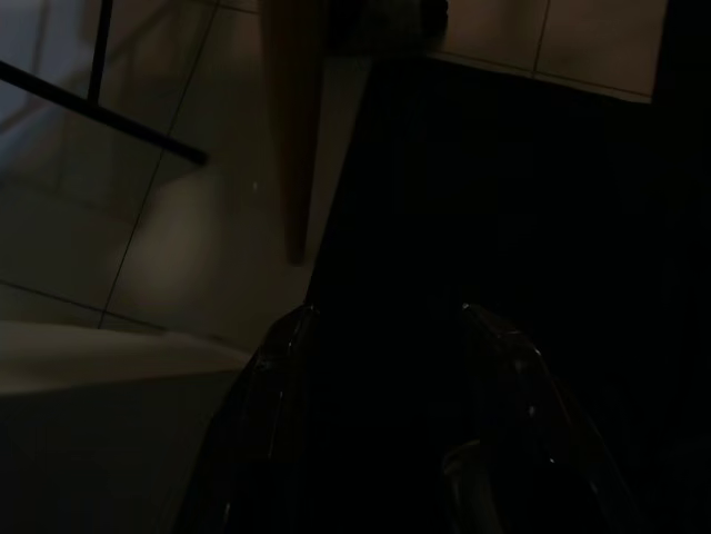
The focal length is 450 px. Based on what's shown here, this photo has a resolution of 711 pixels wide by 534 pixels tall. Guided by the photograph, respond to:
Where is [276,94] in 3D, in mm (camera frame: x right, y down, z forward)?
(-66, -134, 346)

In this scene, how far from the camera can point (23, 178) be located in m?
0.841

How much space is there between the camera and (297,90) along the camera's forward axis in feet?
1.103

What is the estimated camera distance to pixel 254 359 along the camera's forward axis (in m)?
0.085

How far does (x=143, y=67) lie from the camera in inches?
33.79

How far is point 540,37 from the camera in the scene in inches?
32.84

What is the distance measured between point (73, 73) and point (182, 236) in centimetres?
41.3

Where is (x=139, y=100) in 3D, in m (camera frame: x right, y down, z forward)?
(-0.425, -0.319, 0.847)

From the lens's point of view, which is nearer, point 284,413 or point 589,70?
point 284,413

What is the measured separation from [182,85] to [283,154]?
1.814 feet

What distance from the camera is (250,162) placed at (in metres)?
0.808

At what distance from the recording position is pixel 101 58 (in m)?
0.661

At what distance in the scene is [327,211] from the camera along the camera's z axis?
77.5 centimetres

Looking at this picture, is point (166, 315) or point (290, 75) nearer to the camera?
point (290, 75)

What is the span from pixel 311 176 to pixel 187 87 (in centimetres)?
50.3

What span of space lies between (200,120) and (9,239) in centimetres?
42.2

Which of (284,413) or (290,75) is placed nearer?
(284,413)

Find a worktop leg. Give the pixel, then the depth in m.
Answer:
[294, 134], 0.389 m
